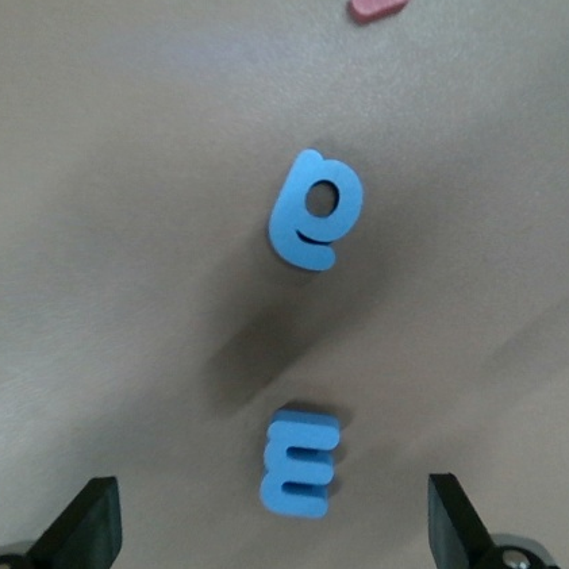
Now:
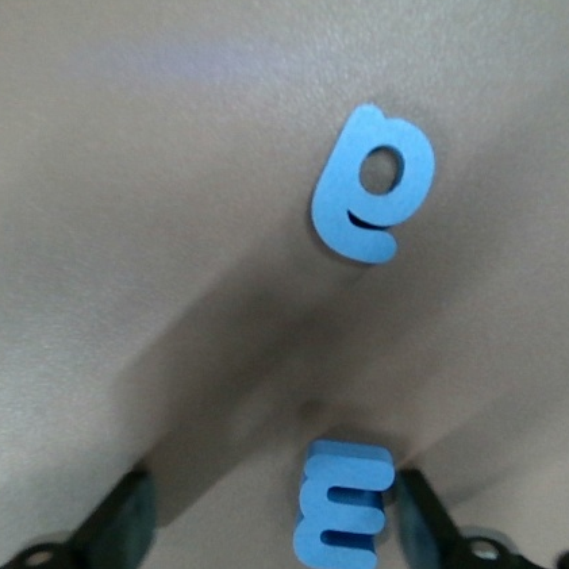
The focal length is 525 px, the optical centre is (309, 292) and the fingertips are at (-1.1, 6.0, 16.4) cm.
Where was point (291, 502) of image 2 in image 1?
[258, 459]
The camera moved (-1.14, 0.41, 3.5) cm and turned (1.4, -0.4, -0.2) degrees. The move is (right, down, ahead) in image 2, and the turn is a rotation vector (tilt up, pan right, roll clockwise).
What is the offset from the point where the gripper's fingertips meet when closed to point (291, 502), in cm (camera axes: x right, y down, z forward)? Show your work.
Same point in image 1: (258, 459)
Lens distortion: small
Without the rotation = (258, 459) rotated by (-1.4, 0.4, 0.2) degrees = (261, 473)
Disparity in x = 261 - 291 = -30 px
Pixels from centre = 261 - 309 = -48 px
Depth = (focal length × move right - pixels from centre × move ahead) / disparity = (525 × (-1.14) - (-48) × 3.5) / (-30) = (-598.5 - (-168)) / (-30) = -430.5 / (-30) = 14.3 cm
Right of the camera = (x - centre x) × depth / focal length = (291 - 309) × 14.3 / 525 = -0.5 cm
Down from the camera = (y - centre y) × depth / focal length = (502 - 292) × 14.3 / 525 = 5.7 cm
Offset = (right, down, depth) - fingertips = (-0.5, 5.7, 14.3) - (-1.1, 6.0, 16.4) = (0.6, -0.3, -2.1) cm
Would the fingertips close on that exact spot? yes
